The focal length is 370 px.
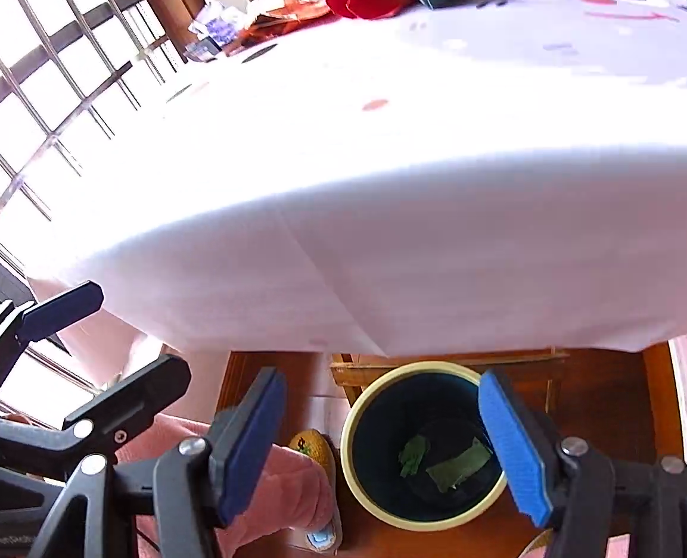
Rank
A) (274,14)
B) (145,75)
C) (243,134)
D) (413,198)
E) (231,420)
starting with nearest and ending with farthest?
1. (231,420)
2. (413,198)
3. (243,134)
4. (274,14)
5. (145,75)

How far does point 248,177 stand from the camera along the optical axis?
148 mm

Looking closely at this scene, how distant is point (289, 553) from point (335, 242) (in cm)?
77.1

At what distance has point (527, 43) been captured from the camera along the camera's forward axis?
14.2 cm

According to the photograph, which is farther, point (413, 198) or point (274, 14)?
point (274, 14)

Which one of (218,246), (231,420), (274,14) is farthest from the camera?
(274,14)

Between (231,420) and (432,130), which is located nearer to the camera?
(231,420)

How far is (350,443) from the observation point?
1.564 ft

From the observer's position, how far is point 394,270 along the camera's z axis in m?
0.150

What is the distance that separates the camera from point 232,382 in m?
0.835

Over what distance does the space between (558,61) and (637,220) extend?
3.33 inches

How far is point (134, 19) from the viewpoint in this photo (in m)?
0.648

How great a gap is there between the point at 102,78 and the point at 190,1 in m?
0.323

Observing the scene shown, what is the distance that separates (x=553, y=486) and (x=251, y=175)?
0.151 meters

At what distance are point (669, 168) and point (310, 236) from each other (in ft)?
0.443

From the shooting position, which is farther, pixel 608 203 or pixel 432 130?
pixel 432 130

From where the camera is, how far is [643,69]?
10.2 centimetres

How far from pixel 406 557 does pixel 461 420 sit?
299mm

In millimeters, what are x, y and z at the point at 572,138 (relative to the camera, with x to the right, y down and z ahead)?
(73, -46, 94)

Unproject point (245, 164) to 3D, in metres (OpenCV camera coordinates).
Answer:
(-0.046, -0.052, 0.156)

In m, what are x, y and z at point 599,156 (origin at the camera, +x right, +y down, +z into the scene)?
(0.080, -0.039, 0.090)

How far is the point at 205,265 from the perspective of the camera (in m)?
0.173

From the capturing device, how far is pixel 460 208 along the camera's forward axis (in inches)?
4.53
